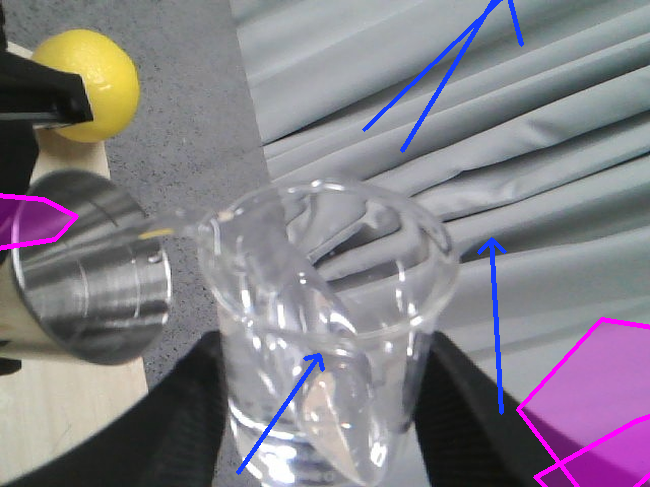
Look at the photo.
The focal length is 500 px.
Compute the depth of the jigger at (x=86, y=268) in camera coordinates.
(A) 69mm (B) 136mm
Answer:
(B)
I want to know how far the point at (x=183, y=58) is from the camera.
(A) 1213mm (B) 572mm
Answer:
(B)
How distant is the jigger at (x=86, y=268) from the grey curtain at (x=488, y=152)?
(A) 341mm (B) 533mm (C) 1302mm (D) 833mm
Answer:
(B)
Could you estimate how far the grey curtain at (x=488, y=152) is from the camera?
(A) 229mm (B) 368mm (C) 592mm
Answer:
(C)
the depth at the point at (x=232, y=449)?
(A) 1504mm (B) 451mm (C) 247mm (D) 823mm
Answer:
(B)
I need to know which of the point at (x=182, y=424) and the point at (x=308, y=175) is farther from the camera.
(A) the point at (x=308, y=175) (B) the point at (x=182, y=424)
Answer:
(A)
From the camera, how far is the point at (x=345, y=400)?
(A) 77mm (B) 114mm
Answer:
(A)
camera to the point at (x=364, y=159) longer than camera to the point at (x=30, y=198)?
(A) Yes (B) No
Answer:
(A)
